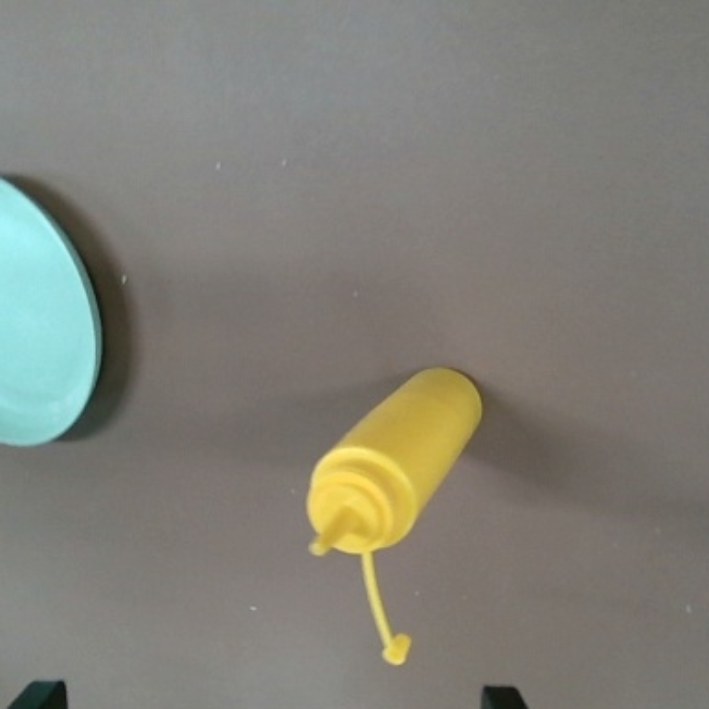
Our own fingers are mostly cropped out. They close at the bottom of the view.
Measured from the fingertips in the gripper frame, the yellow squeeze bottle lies 1.2 in right, 1.2 in up and 4.9 in forward.
